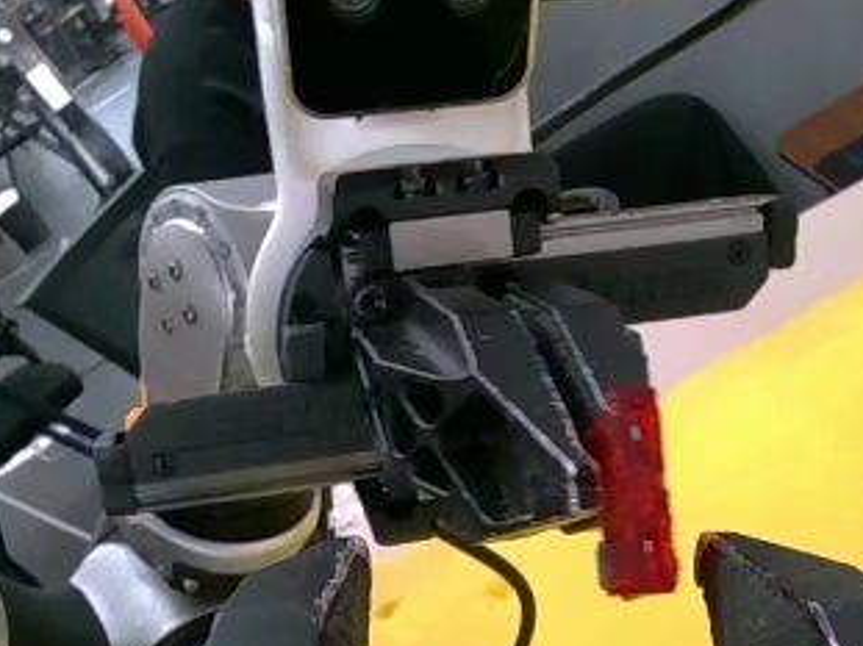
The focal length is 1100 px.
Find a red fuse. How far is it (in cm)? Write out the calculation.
Pixel: (631, 494)
Opposite edges: (620, 388), (641, 595)
Span in the image = √((641 − 620)² + (595 − 388)²) = 208 px
Actual span ≈ 2.2 cm
Depth = focal length × actual span ÷ span in the image = 1100 × 2.2 ÷ 208 = 11.6 cm
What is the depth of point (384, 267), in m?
0.173
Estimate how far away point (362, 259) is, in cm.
17.3
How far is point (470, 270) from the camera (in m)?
0.175
